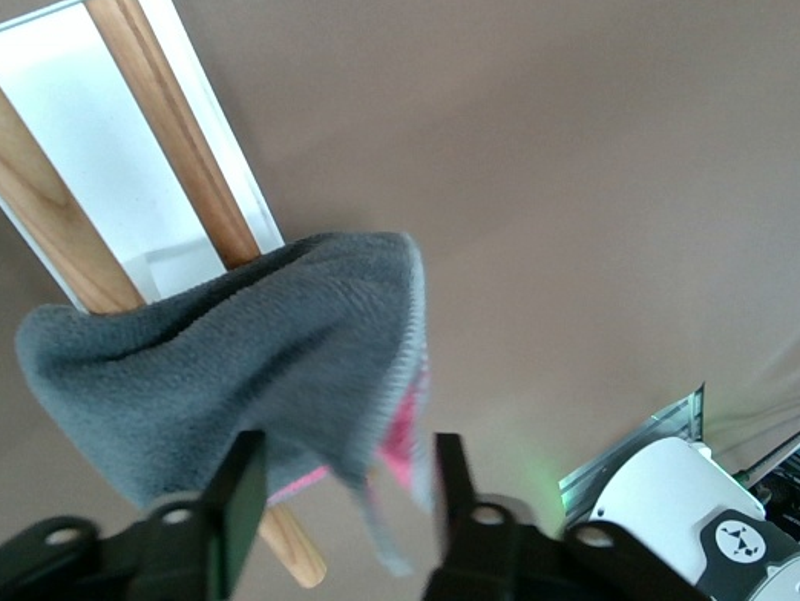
1. How far is it, along the gripper's heading, from the fingertips to the towel @ (x=299, y=347) in centimeters? Just the number.
2.3
2. Compute the lateral displacement of the towel @ (x=299, y=347) from the center of the fingertips. I need it in centimeters. Just the number. Count right as positive.
-1.7
3. How far is the towel @ (x=299, y=347) displaced vertically from the end effector's aim, in the end effector frame in centimeters? Just the number. Use signs: + is down.
-2.7
